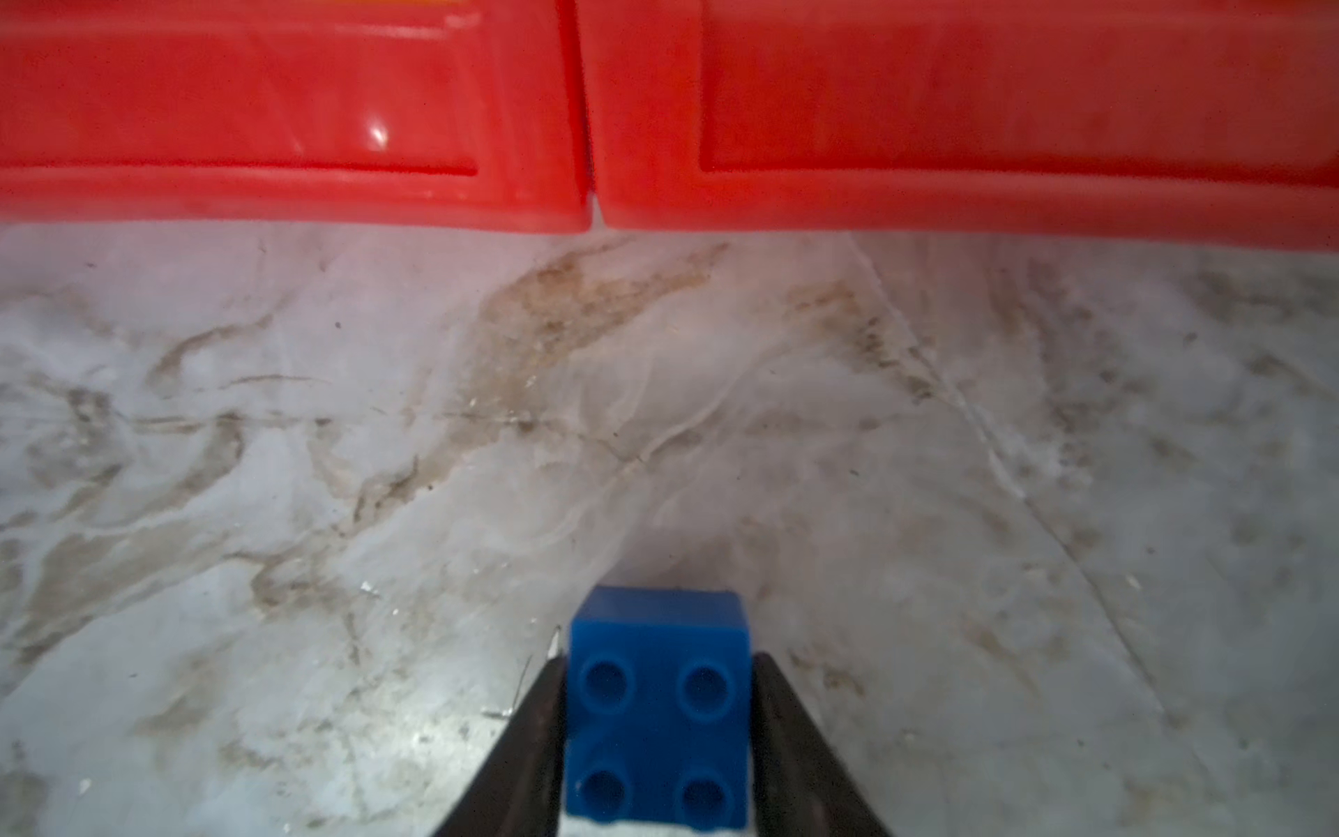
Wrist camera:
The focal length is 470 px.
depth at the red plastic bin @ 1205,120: 6 cm
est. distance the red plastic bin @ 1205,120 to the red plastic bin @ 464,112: 10 cm
